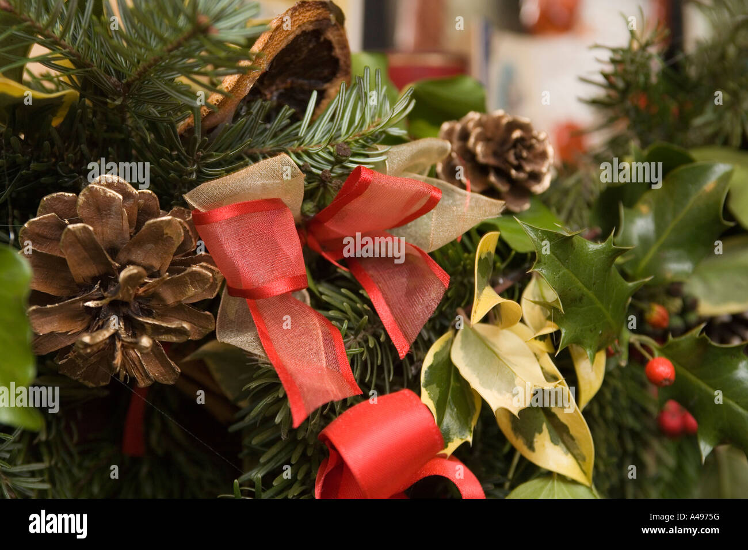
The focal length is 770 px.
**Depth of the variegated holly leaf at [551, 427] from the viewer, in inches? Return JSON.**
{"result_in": 9.6}

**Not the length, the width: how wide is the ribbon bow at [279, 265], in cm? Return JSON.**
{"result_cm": 8.8}

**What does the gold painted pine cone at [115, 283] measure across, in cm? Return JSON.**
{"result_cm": 5.6}

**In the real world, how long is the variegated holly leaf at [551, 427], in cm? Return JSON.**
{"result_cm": 5.3}

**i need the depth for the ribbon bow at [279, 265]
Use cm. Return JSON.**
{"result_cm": 22.0}

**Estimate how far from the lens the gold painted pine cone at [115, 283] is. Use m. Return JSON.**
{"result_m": 0.211}

